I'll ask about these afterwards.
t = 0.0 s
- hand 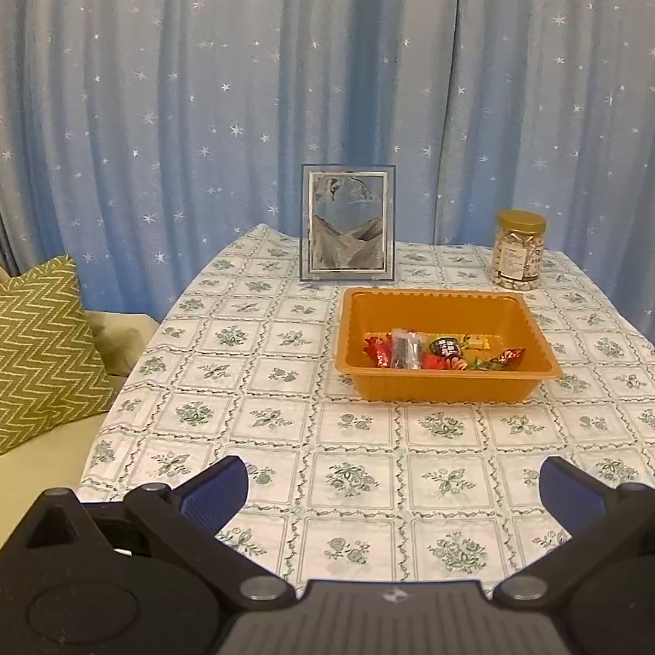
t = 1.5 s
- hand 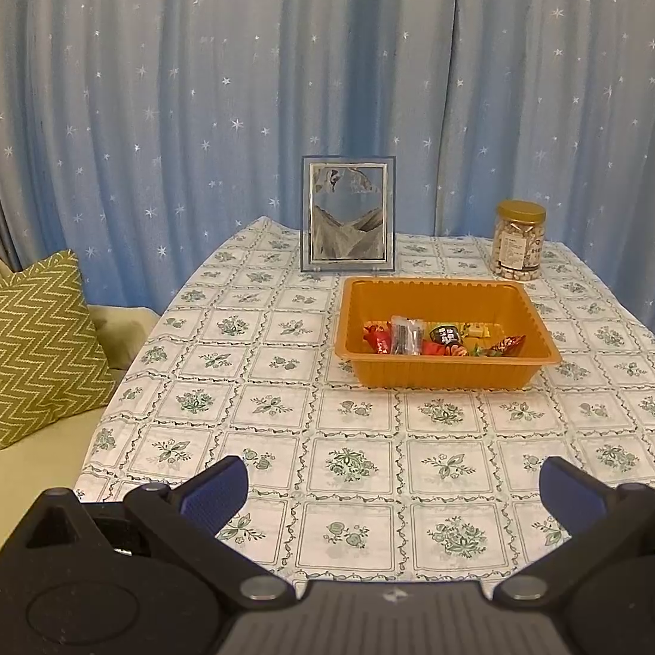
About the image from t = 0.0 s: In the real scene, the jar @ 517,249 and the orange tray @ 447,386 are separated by sixteen inches, point to point.
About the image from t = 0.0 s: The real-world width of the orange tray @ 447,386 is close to eleven inches.
